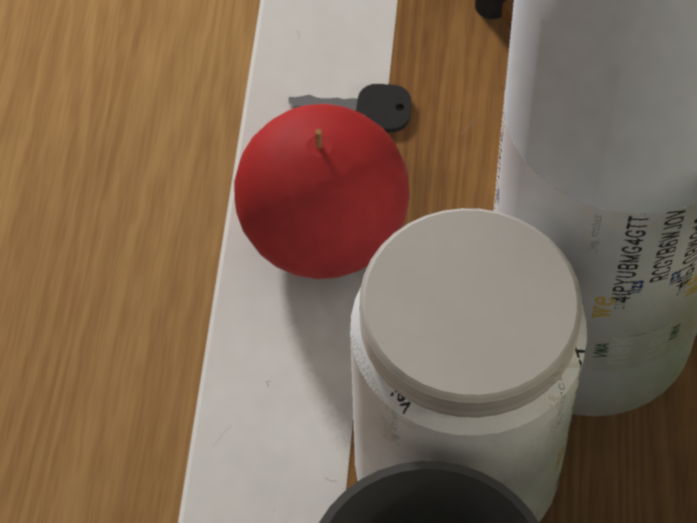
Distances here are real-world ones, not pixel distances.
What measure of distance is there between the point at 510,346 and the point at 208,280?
3.059 ft

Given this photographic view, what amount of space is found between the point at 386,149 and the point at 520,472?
0.523 ft

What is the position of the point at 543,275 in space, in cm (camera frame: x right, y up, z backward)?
(6.6, -0.5, -60.6)

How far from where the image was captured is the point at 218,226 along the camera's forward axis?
153.6cm

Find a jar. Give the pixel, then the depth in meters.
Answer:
(468, 351), 0.592 meters

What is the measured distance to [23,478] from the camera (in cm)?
141.9

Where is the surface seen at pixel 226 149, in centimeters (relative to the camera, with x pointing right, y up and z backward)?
(-10.8, 9.9, -157.7)

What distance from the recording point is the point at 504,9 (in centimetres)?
82.8

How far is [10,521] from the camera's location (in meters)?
1.401

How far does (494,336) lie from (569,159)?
0.064m

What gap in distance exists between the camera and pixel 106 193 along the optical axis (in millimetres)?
1555

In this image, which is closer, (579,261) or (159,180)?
(579,261)

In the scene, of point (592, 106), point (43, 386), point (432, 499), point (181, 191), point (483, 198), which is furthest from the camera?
point (181, 191)

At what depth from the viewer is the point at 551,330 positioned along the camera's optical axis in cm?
59.5

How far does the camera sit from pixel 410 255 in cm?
61.1

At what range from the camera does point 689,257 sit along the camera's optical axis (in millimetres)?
632

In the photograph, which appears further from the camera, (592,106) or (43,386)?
(43,386)

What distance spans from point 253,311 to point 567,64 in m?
0.252
